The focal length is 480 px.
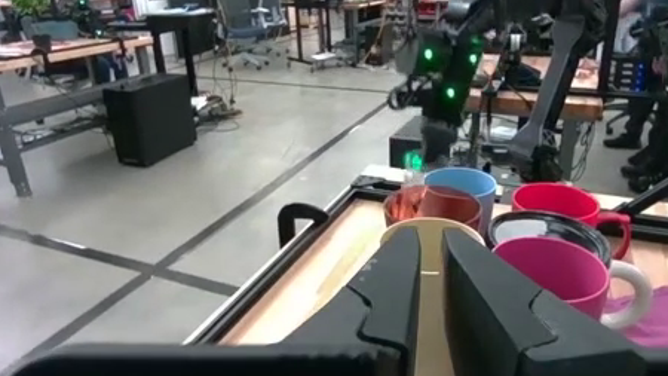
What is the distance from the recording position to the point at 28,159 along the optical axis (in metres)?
3.872

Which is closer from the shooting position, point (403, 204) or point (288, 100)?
point (403, 204)

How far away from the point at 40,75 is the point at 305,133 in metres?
1.887

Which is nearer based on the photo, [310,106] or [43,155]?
[43,155]

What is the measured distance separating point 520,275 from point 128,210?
321.2 cm

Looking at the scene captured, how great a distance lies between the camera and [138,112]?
3.449 metres

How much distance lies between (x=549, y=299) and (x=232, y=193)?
3151 millimetres

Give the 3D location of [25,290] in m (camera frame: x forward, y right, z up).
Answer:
(2.367, -1.382, -0.460)

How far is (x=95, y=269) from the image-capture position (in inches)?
97.47

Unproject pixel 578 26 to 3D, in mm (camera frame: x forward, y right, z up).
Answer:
(710, 387, 257)

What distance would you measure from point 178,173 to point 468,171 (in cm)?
322.0

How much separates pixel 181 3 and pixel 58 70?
116.3cm

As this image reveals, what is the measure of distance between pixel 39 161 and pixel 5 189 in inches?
18.41

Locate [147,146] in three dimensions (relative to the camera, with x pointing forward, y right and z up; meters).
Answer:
(3.566, -1.301, 0.299)

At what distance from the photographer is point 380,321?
2.55 inches

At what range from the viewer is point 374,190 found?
1.035m

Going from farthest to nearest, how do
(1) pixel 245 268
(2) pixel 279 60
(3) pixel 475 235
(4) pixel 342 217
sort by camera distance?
(2) pixel 279 60 > (1) pixel 245 268 > (4) pixel 342 217 > (3) pixel 475 235

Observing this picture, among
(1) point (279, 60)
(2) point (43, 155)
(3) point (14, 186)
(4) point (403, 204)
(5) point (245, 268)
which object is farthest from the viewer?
(1) point (279, 60)

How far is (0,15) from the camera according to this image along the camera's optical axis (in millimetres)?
3585

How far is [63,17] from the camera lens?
3.507 meters

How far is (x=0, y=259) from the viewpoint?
8.620ft

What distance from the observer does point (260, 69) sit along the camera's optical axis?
6515mm

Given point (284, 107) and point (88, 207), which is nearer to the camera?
point (88, 207)
